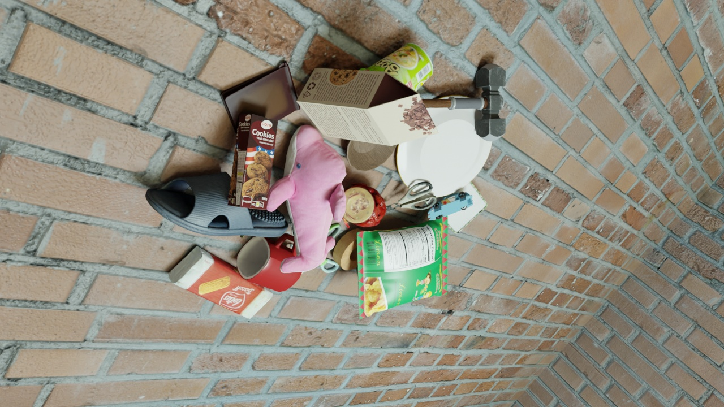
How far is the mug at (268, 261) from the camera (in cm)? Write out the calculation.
Edge pixels: (239, 273), (301, 273)
Physical span ≈ 11.9 cm
Apparent span = 301 - 239 = 62 px
Focal length ≈ 520 px
Distance = focal length × physical span / apparent span = 520 × 11.9 / 62 = 99.8 cm
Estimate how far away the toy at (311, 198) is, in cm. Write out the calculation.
Edge pixels: (326, 142), (283, 273)
Physical span ≈ 24.0 cm
Apparent span = √((326 - 283)² + (273 - 142)²) = 138 px
Distance = focal length × physical span / apparent span = 520 × 24.0 / 138 = 90.4 cm
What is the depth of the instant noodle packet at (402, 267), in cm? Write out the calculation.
Edge pixels: (369, 230), (369, 316)
Physical span ≈ 19.5 cm
Apparent span = 316 - 230 = 86 px
Distance = focal length × physical span / apparent span = 520 × 19.5 / 86 = 117.9 cm
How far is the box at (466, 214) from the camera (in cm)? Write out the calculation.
Edge pixels: (448, 222), (480, 193)
Physical span ≈ 10.4 cm
Apparent span = √((480 - 448)² + (222 - 193)²) = 43 px
Distance = focal length × physical span / apparent span = 520 × 10.4 / 43 = 125.8 cm
